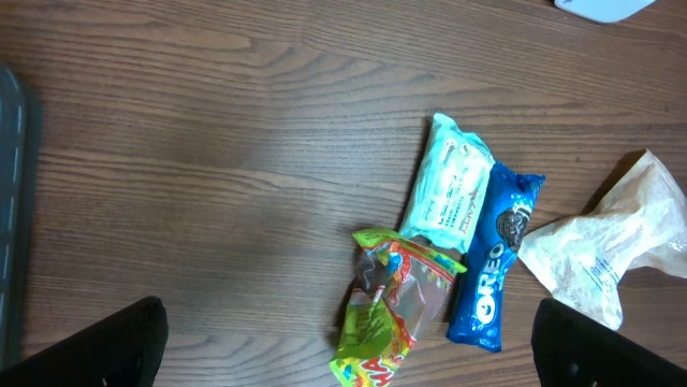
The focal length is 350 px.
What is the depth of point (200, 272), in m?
0.329
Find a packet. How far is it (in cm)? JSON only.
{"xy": [513, 188], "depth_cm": 34.3}
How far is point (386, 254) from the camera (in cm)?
30.2
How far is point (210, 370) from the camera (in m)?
0.337
